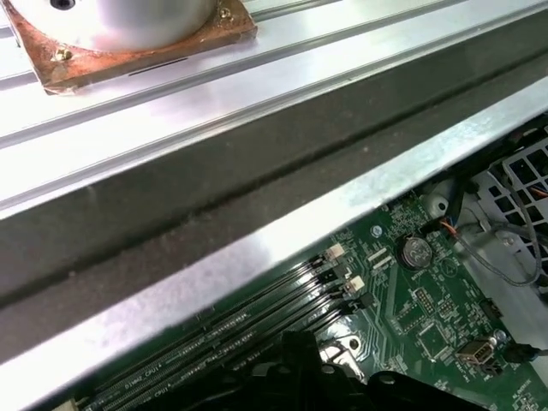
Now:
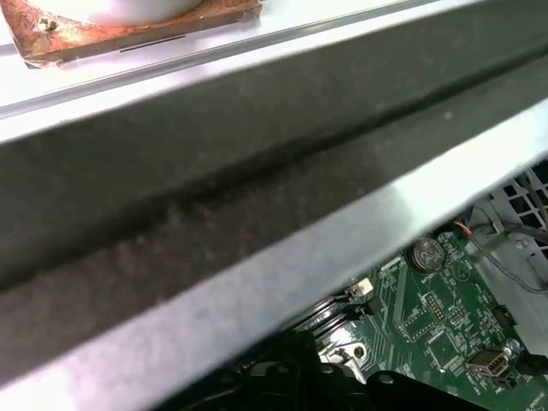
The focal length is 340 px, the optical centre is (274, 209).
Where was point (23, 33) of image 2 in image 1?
[42, 63]
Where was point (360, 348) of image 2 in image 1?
[355, 341]
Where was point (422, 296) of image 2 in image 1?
[412, 292]
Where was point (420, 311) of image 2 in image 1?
[411, 305]
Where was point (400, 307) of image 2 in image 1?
[391, 303]
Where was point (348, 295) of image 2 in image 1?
[342, 292]
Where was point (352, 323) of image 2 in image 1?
[347, 317]
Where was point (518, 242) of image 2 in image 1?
[504, 240]
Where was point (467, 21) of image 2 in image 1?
[379, 85]
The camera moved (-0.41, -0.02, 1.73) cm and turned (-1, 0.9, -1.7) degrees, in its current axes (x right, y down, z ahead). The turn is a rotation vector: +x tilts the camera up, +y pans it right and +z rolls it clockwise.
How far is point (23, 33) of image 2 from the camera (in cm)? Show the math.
Match in image 1: (42, 63)
Lens distortion: small
Without the rotation = (42, 63) rotated by (1, -0.9, 1.7) degrees = (37, 47)
Disparity in x = 37 - 23 = 14 px
Pixels from centre = 37 - 274 = -237 px
Depth = (focal length * move right - pixels from centre * move ahead) / disparity = (340 * (-0.41) - (-237) * 1.73) / 14 = (-139.4 - (-410.01)) / 14 = 270.61 / 14 = 19.3 cm
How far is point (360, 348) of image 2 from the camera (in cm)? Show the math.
Match in image 1: (355, 341)
Lens distortion: small
Without the rotation = (355, 341) rotated by (1, -0.9, 1.7) degrees = (345, 336)
Disparity in x = 345 - 360 = -15 px
Pixels from centre = 345 - 274 = 71 px
Depth = (focal length * move right - pixels from centre * move ahead) / disparity = (340 * (-0.41) - 71 * 1.73) / (-15) = (-139.4 - 122.83) / (-15) = -262.23 / (-15) = 17.5 cm
